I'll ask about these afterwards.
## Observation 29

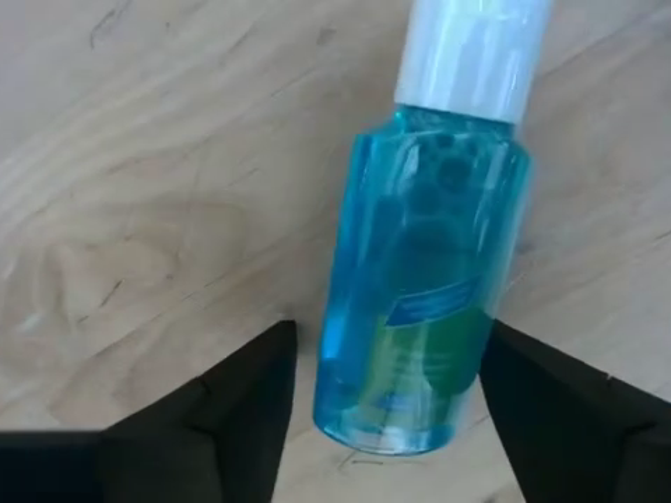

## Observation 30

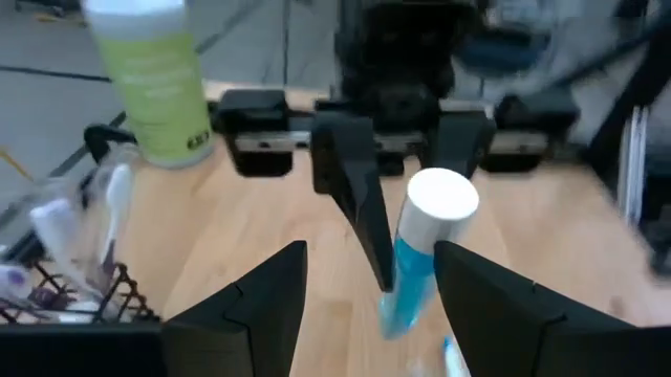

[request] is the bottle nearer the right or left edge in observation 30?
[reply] left
